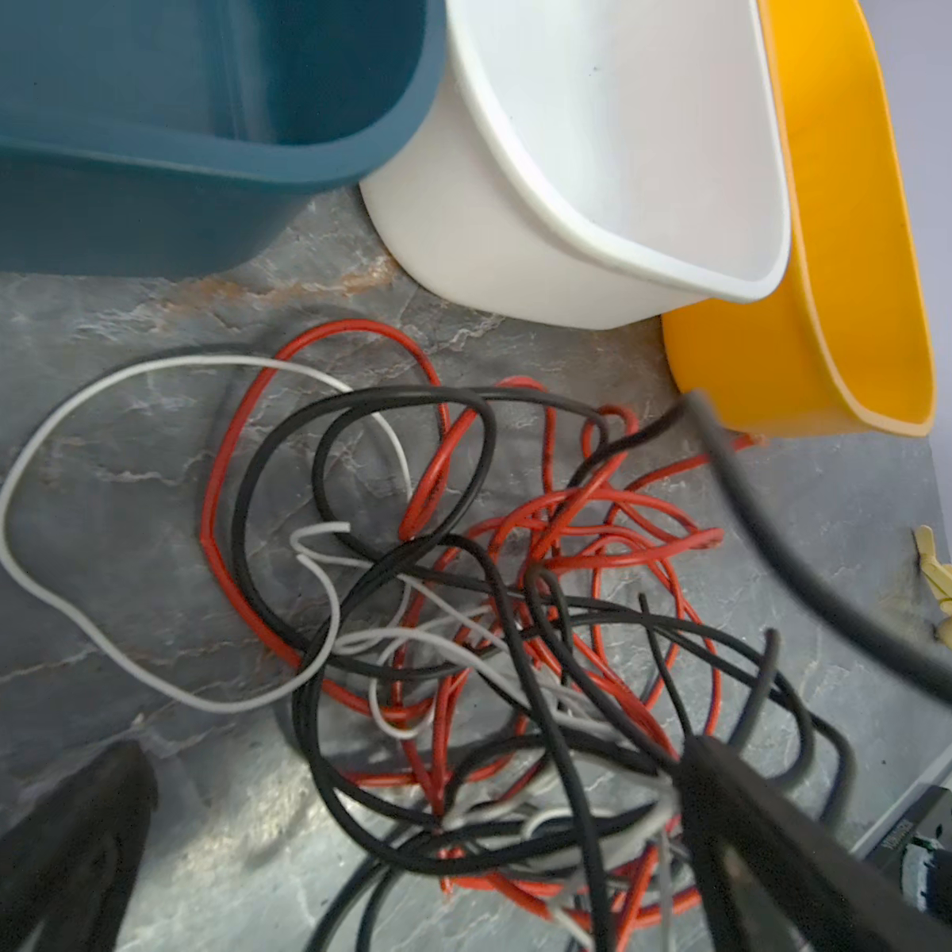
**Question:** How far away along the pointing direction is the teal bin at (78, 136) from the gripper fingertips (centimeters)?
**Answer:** About 1.8 cm.

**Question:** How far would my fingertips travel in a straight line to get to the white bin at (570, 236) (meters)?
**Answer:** About 0.113 m.

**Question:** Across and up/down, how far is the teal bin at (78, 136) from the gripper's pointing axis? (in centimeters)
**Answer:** Left: 4.1 cm / up: 9.2 cm.

